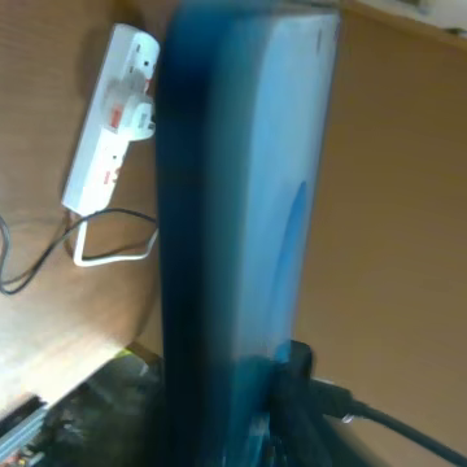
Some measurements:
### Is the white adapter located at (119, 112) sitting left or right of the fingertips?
left

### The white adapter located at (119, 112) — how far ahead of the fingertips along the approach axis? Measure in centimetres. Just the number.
35.4

